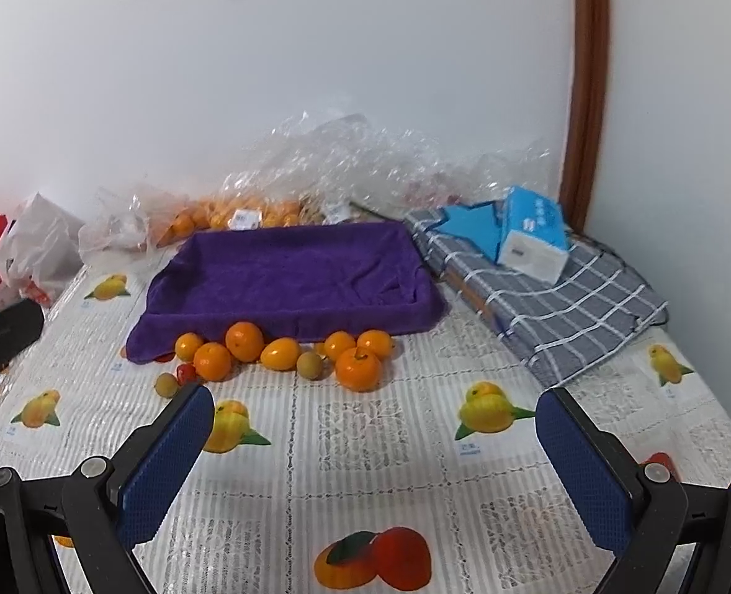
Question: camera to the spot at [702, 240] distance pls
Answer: 41.0 centimeters

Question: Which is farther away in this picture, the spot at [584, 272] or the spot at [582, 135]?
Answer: the spot at [582, 135]

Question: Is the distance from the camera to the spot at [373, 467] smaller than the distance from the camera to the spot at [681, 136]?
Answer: yes

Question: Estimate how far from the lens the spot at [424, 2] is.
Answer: 51.5 centimeters

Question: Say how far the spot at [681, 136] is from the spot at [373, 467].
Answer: 63.2 centimeters

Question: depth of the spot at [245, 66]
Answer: 56.1 centimeters

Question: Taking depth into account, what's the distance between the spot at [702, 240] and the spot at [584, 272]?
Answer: 22.2 centimeters

